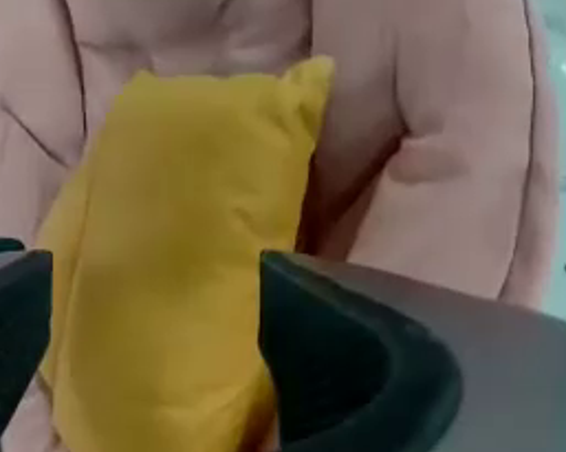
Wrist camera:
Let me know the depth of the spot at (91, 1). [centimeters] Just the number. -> 29.6
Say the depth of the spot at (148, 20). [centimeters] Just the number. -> 30.9
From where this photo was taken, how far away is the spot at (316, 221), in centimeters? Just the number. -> 35.0
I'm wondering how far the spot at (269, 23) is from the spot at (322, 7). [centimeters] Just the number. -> 6.1
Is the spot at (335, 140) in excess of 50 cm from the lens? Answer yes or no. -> no
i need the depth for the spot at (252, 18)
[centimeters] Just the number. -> 28.7
